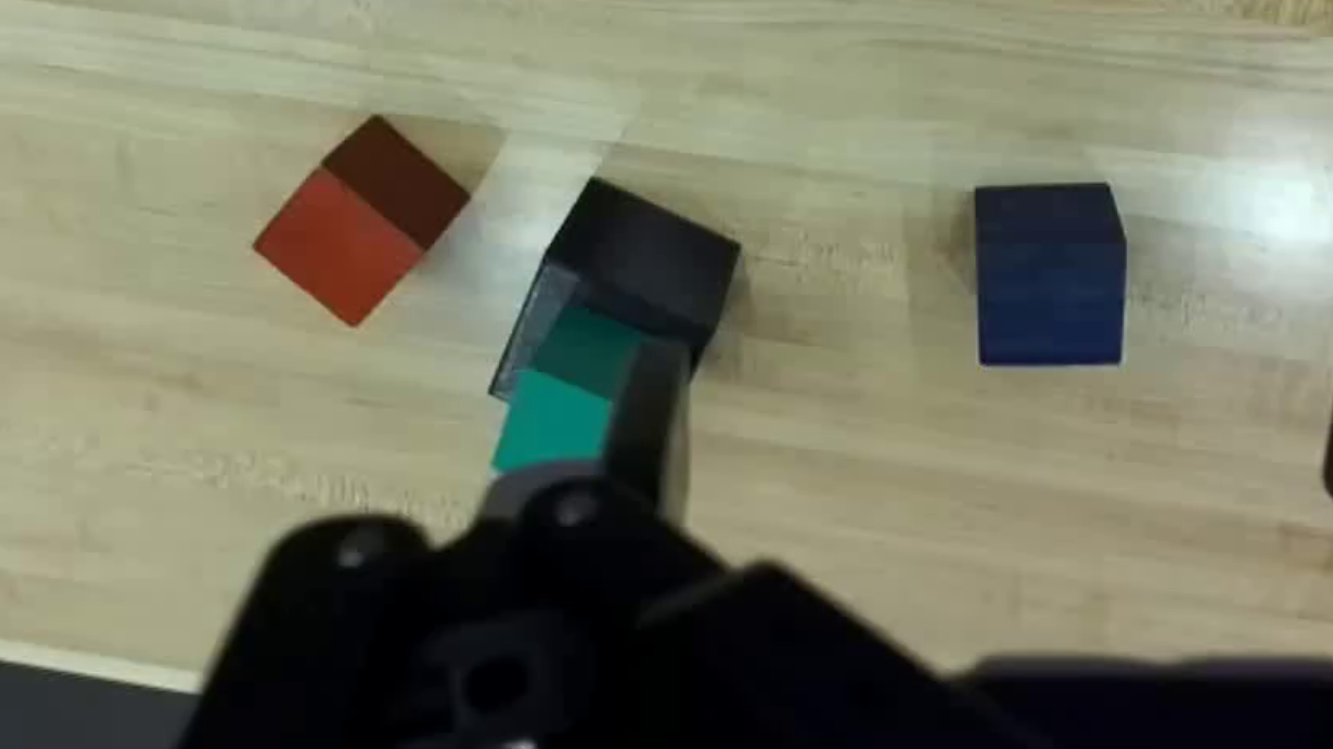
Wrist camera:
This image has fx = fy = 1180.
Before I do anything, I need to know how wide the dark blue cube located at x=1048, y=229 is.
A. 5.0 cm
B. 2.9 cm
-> A.
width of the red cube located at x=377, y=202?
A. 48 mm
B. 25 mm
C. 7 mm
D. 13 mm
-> A.
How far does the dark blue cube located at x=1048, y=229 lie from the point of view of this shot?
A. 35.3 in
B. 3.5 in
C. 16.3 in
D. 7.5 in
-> C.
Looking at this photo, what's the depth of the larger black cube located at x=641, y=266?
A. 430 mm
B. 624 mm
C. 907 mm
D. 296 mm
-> A.
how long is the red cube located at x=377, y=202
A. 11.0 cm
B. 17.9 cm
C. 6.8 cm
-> C.
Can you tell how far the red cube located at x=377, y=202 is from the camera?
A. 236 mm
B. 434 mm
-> B.
